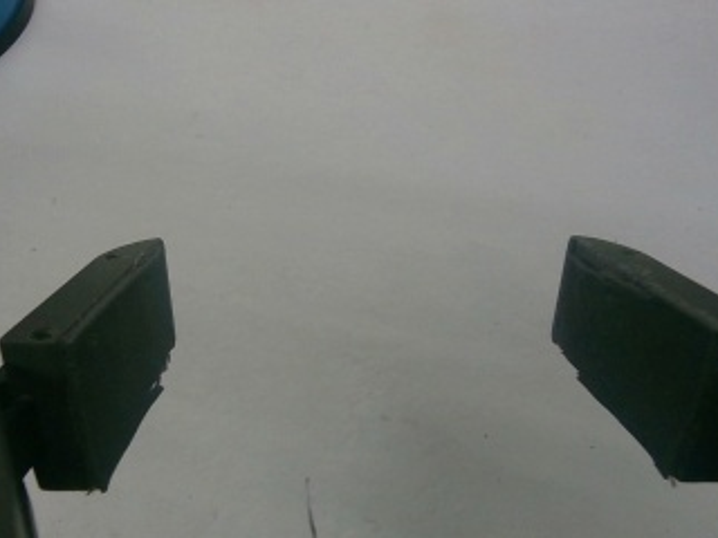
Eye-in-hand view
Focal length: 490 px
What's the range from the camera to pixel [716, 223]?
Roughly 18.1 cm
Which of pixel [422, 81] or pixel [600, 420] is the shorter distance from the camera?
Pixel [600, 420]
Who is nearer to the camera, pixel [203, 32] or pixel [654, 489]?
Pixel [654, 489]
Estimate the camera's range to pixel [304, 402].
Roughly 14.3 cm
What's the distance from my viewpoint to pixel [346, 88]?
Roughly 21.1 cm
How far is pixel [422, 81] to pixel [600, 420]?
Roughly 14.9 cm
